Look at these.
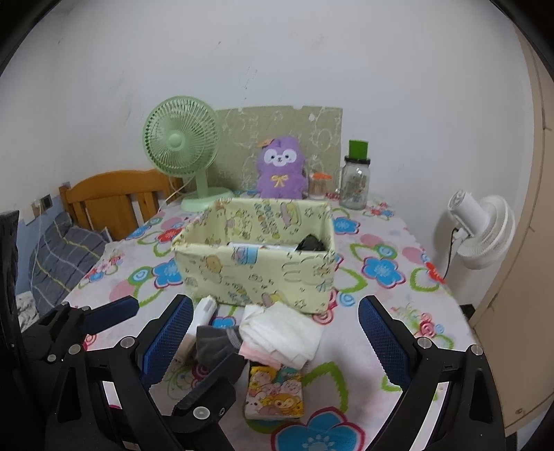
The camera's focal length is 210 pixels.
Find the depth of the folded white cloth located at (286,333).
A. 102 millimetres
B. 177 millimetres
B
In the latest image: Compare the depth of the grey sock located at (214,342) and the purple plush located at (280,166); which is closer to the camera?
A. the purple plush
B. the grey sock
B
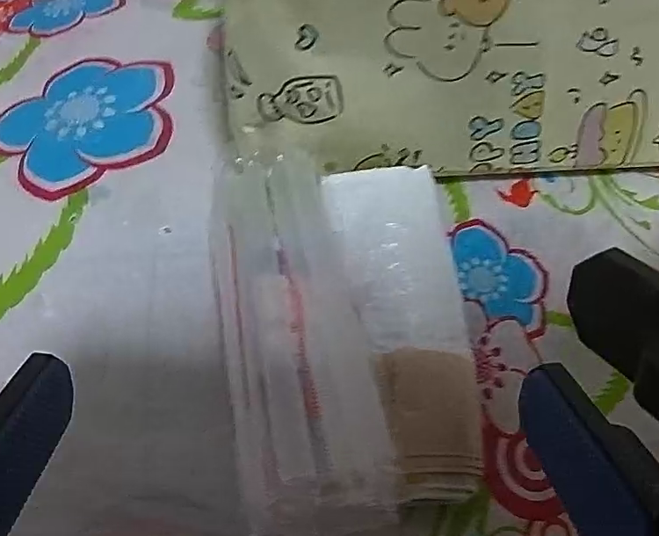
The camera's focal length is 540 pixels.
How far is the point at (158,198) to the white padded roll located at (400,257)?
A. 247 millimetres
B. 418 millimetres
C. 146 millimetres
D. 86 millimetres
D
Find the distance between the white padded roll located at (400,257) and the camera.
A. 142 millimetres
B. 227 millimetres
A
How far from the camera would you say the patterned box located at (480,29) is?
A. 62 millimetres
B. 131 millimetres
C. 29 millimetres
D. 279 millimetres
B
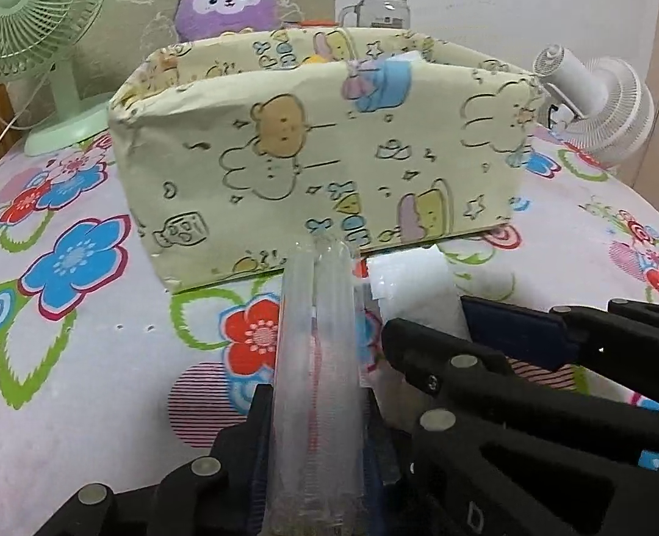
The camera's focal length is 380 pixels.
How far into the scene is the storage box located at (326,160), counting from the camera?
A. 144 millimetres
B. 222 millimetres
A
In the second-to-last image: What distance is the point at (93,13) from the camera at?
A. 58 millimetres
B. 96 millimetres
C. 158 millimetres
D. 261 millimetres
D
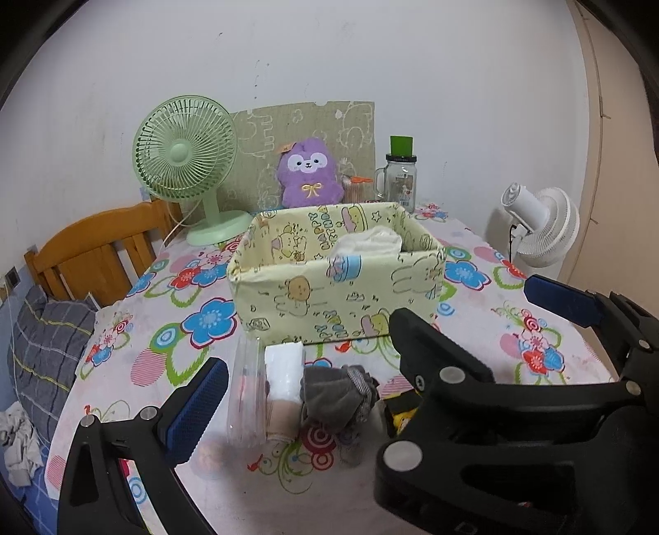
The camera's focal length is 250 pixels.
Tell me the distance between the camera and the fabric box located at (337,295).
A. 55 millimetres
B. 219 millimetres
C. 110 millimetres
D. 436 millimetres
B
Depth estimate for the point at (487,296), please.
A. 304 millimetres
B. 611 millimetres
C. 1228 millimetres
A
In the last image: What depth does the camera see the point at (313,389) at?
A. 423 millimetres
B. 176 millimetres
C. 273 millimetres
B
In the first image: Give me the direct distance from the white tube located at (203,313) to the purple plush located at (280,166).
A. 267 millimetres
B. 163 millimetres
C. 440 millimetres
C
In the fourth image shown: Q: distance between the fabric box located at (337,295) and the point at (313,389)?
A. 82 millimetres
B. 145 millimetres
A
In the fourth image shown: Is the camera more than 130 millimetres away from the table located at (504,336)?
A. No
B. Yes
B
